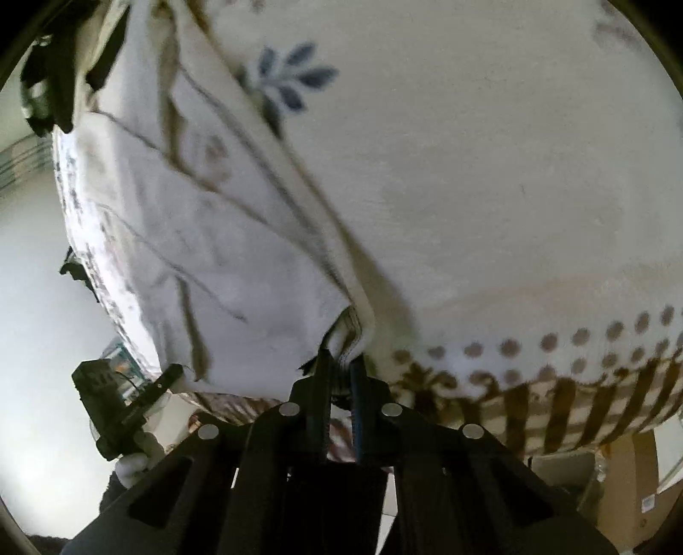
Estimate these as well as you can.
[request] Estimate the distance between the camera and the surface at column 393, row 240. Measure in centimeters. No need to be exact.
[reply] Roughly 11 cm
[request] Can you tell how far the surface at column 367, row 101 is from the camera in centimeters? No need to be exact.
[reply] Roughly 8 cm
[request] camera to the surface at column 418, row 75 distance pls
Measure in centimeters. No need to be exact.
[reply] Roughly 7 cm
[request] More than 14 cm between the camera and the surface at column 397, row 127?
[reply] No
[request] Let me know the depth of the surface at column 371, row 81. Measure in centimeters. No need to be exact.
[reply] Roughly 8 cm
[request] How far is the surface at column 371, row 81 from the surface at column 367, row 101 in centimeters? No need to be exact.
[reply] Roughly 1 cm
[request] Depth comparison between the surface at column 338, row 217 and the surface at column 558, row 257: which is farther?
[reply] The surface at column 338, row 217
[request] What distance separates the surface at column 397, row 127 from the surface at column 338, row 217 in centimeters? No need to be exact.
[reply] Roughly 5 cm
